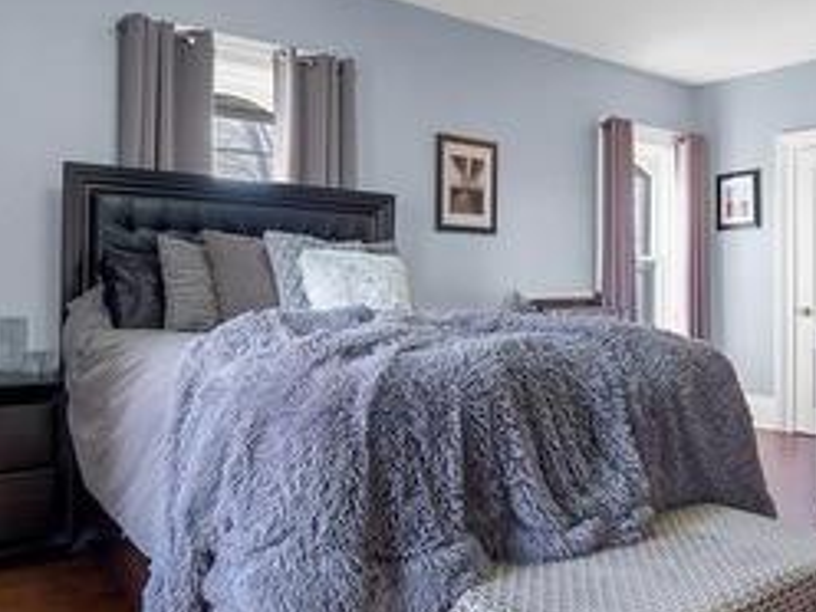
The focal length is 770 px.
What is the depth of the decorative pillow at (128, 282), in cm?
293.9
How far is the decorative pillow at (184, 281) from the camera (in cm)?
292.2
